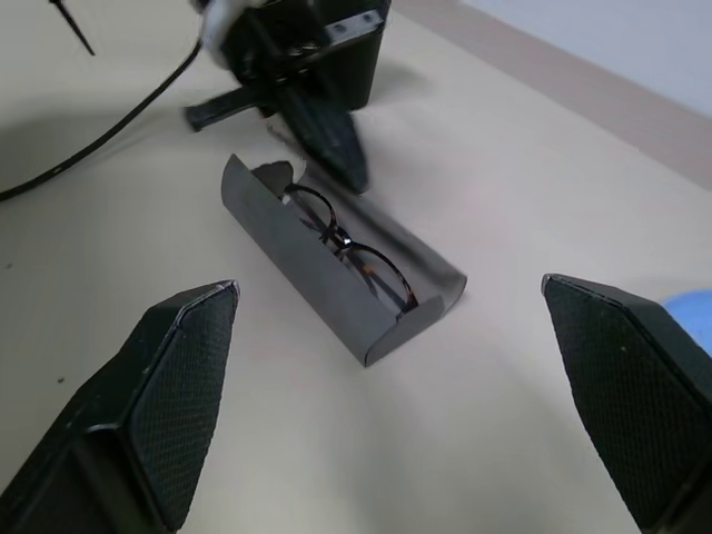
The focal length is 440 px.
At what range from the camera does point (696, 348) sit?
6.4 centimetres

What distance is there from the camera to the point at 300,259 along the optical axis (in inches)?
9.73

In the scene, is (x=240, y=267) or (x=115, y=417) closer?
(x=115, y=417)

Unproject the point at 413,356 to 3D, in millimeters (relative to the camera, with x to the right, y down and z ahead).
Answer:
(33, 48, 234)

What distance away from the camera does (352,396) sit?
0.699 ft

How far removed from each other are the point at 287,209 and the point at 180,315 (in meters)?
0.187

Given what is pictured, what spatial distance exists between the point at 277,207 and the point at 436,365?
12.8 cm

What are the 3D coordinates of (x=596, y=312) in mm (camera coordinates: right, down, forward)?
(45, 8, 79)

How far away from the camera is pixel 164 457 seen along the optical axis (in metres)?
0.064

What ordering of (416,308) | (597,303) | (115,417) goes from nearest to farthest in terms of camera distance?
1. (115,417)
2. (597,303)
3. (416,308)

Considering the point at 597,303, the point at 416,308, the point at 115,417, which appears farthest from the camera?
the point at 416,308

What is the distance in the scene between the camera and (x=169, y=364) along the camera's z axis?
6.6 centimetres

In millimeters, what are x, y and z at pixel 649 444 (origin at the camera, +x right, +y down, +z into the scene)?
(46, 27, 66)

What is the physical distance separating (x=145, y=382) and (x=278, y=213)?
205 millimetres

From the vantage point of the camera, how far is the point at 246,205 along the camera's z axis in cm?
27.8

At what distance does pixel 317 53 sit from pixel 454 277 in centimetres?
14.9

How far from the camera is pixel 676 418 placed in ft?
0.200

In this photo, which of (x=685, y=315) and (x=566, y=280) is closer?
(x=566, y=280)

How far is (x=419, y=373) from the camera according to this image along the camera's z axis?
22.7 centimetres

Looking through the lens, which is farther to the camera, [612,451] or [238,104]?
[238,104]

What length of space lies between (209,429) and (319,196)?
246mm

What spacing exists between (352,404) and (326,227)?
0.411 feet

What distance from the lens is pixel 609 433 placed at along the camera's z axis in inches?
2.99
